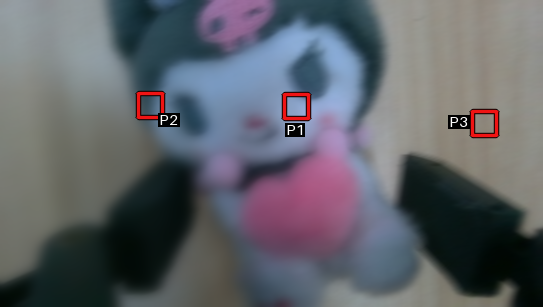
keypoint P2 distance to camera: 7.2 centimetres
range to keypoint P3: 12.0 centimetres
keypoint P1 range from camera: 6.6 centimetres
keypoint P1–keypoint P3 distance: 10.2 centimetres
